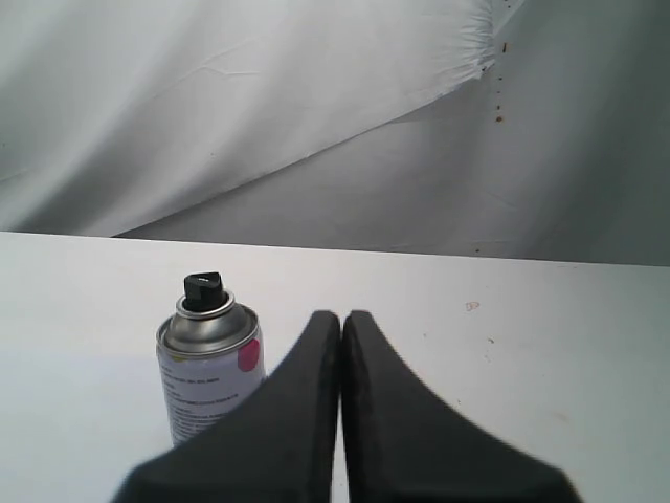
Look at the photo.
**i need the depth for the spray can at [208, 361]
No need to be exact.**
The depth is 283 mm.

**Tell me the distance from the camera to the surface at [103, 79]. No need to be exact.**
988 mm or so.

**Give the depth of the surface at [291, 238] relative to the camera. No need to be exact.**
About 1078 mm from the camera.

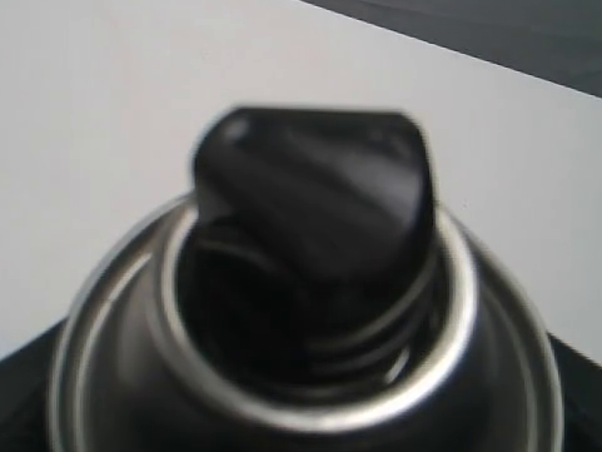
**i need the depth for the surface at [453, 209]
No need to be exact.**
The depth is 299 mm.

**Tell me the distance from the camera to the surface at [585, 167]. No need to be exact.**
320 mm or so.

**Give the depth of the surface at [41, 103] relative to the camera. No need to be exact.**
About 343 mm from the camera.

